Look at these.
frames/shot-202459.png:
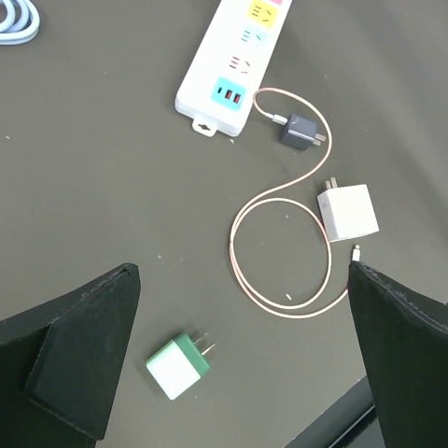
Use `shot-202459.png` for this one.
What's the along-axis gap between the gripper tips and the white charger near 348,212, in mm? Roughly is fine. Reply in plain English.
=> The white charger near 348,212: 192 millimetres.
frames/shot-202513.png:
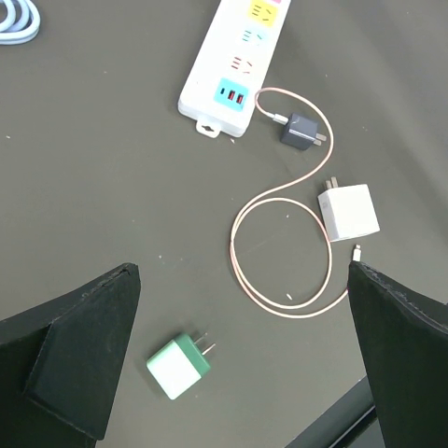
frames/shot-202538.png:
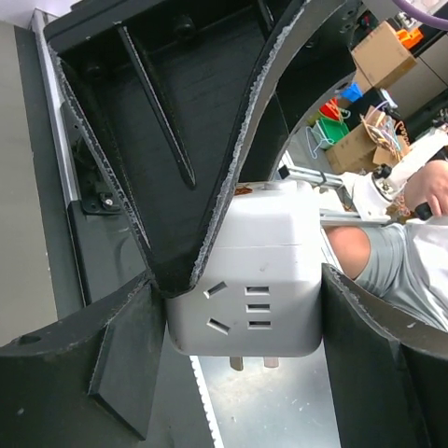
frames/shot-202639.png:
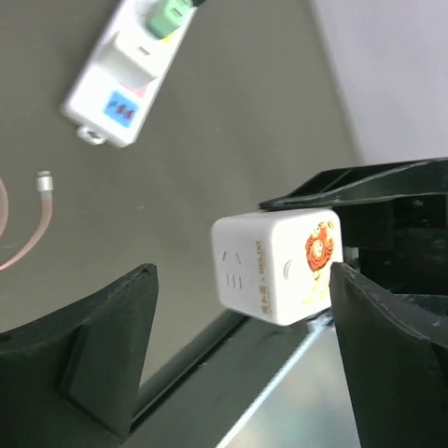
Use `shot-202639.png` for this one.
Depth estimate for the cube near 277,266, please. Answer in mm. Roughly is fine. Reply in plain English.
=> I'd say 183 millimetres.
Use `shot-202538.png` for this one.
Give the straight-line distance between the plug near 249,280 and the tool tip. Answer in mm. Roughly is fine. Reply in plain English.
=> 31 millimetres in a straight line.
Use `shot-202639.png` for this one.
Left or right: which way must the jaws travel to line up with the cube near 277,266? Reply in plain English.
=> Right, that's it.
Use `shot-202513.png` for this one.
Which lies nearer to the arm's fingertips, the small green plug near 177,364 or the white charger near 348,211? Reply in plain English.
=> That would be the small green plug.
